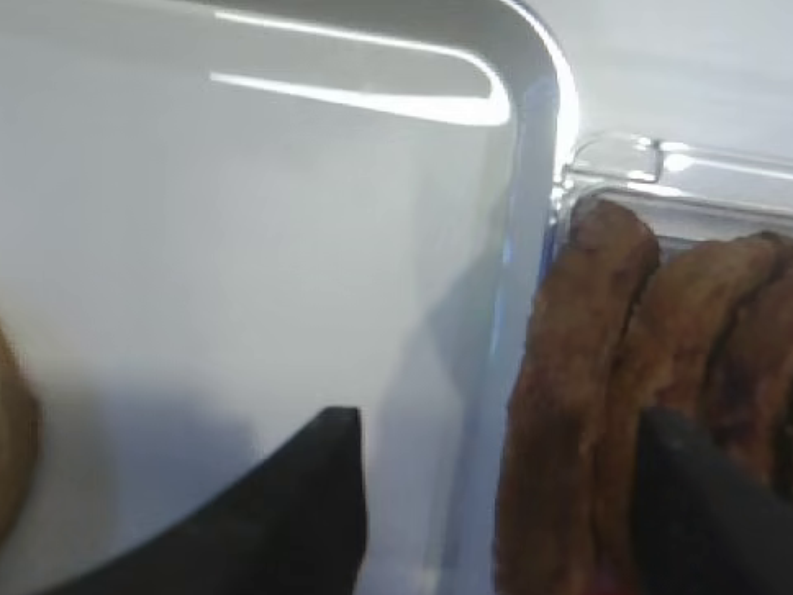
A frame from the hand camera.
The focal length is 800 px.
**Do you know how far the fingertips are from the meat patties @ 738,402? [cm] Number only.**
6.2

